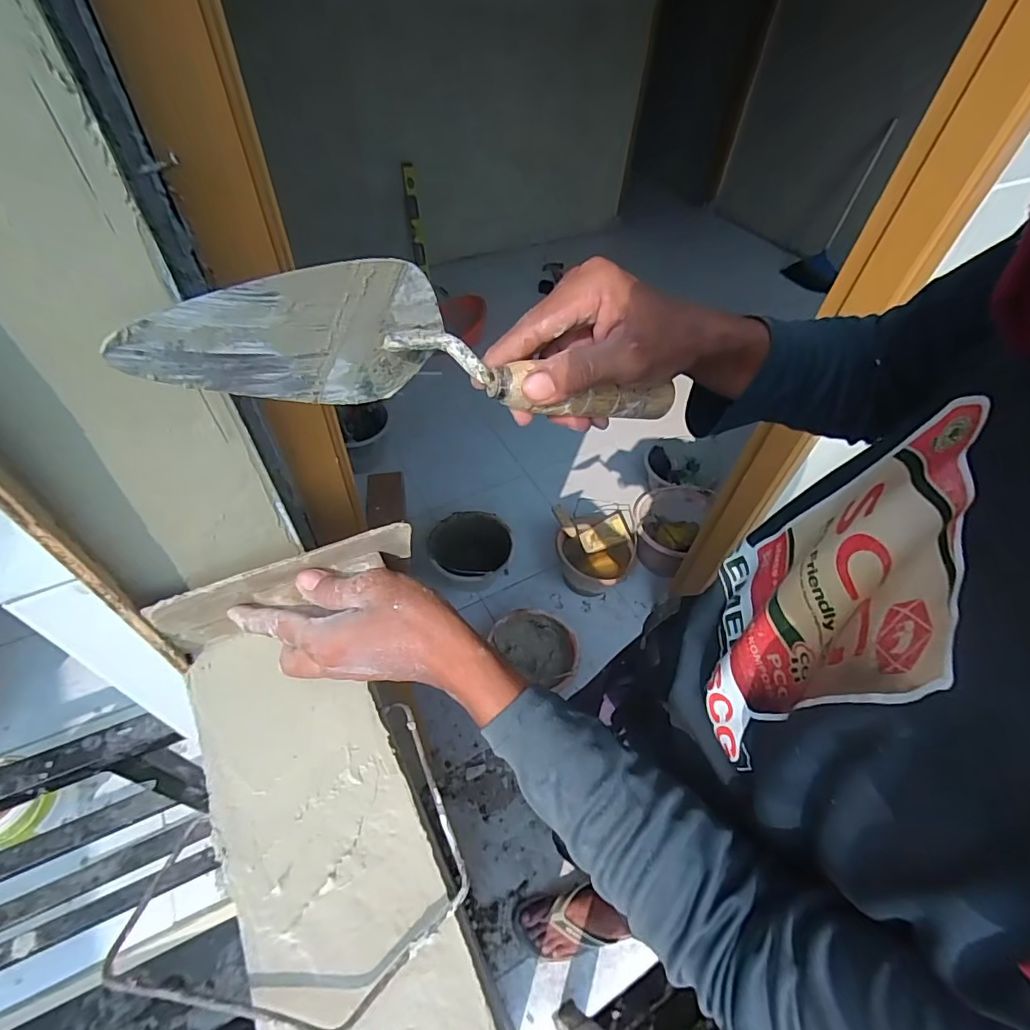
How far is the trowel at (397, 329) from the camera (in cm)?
29.5
